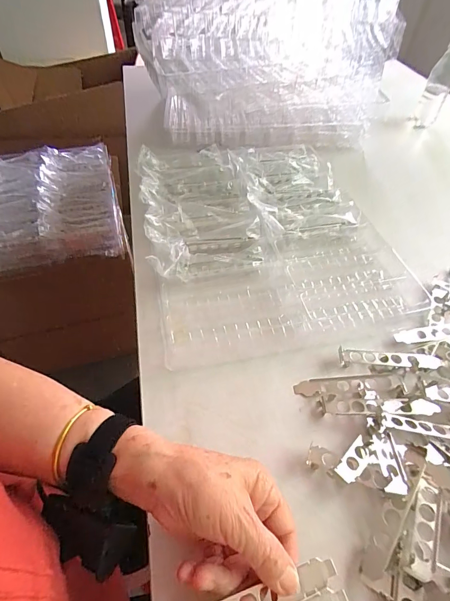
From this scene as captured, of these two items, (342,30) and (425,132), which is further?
(425,132)

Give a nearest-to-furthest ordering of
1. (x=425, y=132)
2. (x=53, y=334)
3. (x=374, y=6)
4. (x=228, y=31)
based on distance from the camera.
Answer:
(x=374, y=6) → (x=228, y=31) → (x=425, y=132) → (x=53, y=334)

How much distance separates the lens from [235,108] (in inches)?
26.03

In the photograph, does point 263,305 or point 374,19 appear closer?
point 263,305

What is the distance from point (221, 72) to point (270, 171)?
18.1cm

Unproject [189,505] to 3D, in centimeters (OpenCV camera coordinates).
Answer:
(-2.5, 14.4, 23.9)

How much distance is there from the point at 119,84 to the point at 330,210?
94.9 centimetres

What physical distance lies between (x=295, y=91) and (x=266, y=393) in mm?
592

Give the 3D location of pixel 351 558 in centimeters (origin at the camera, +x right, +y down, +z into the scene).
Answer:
(10.7, 21.7, 28.7)

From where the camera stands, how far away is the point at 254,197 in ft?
1.754

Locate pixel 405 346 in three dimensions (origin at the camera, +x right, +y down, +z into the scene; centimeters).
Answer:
(21.9, 5.5, 41.2)

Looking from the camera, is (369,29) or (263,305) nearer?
(263,305)

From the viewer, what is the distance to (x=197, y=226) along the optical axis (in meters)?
0.526

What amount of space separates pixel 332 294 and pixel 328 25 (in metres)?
0.442

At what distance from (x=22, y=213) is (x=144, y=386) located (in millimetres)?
651

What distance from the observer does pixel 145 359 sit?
0.400m

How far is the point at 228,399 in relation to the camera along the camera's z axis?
1.209 feet

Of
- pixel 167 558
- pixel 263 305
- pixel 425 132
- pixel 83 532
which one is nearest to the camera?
pixel 83 532

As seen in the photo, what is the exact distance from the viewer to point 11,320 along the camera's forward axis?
0.920 m

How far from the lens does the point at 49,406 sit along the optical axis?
28.9 cm

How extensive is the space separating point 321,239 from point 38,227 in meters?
0.614

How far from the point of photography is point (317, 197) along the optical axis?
1.854 feet

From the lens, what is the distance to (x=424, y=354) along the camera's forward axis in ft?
1.317
